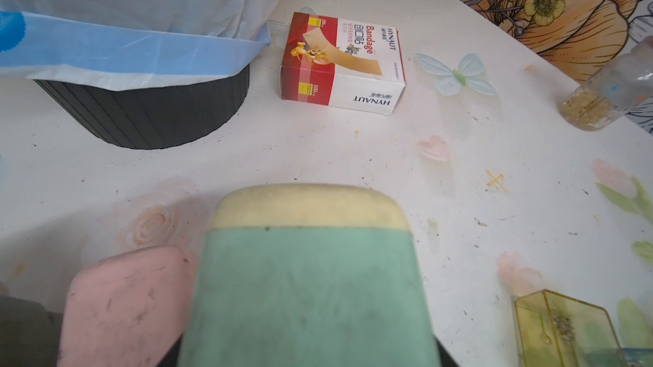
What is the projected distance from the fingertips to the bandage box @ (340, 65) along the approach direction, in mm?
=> 229 millimeters
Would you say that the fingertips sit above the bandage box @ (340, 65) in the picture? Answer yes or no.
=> No
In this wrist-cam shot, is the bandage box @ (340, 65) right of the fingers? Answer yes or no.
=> Yes
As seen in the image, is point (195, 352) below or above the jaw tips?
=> Below
